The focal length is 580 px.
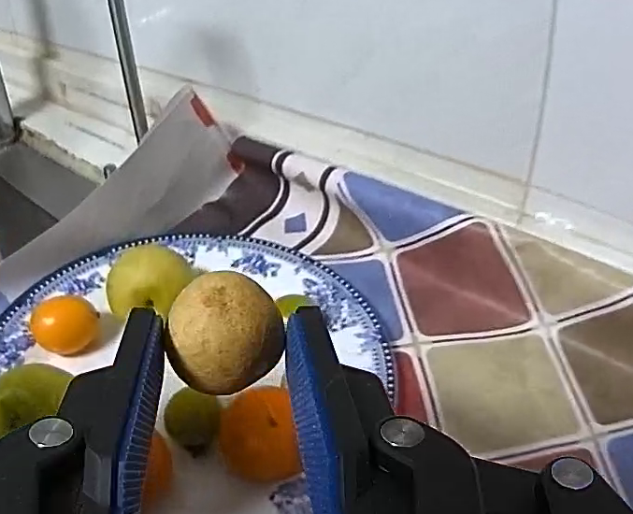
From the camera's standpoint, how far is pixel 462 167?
33.0 centimetres

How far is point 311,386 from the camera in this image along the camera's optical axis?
0.096 m

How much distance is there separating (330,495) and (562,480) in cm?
3.3

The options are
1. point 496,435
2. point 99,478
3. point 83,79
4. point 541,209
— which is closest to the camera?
point 99,478

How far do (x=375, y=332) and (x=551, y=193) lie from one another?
12.4 centimetres

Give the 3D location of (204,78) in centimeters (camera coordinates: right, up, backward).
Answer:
(-8.5, 13.7, -42.0)

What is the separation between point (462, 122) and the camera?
0.314m

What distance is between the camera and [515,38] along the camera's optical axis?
0.872 ft

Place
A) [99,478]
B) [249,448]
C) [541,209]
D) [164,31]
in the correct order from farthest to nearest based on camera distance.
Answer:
[164,31], [541,209], [249,448], [99,478]

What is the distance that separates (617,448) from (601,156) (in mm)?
146

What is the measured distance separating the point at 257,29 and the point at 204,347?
0.304m

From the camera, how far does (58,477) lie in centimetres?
7.2

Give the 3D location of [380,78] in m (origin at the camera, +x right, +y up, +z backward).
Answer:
(0.040, 0.105, -0.331)

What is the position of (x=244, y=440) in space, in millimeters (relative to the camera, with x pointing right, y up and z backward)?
(-27, -76, -228)

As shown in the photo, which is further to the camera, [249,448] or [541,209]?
[541,209]

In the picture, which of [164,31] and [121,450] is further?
[164,31]

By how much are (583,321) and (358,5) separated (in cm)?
21.7

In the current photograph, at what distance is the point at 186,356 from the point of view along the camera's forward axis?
11.2 cm

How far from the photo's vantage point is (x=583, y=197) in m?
0.292

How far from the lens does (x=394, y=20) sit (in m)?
0.301

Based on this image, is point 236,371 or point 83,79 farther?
point 83,79

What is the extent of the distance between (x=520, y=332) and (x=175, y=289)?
187 millimetres

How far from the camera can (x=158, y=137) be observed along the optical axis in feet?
1.131
